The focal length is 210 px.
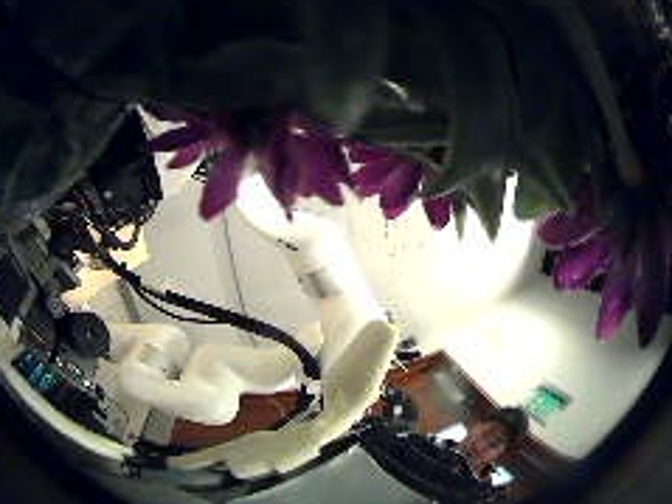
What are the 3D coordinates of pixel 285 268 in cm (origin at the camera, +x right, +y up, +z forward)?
(-28.4, -10.4, 124.3)

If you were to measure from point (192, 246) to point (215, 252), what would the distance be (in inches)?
5.30

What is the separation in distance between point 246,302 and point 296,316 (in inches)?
12.44

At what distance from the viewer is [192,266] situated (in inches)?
43.91

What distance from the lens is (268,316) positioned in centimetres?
133.0

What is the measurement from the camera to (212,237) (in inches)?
42.75

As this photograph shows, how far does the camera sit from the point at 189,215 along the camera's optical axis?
1.01 meters

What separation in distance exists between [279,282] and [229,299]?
326 mm

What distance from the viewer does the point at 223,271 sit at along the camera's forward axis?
1169 millimetres

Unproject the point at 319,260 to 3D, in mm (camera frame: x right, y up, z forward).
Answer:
(-22, -11, 287)

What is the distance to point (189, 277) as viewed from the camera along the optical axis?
1.13m

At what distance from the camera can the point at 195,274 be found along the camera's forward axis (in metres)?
1.14

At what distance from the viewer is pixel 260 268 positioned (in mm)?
1211

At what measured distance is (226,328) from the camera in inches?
51.52

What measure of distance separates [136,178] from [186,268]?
1.29 meters

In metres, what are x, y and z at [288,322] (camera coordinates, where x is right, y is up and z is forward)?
(-0.288, -0.454, 1.374)
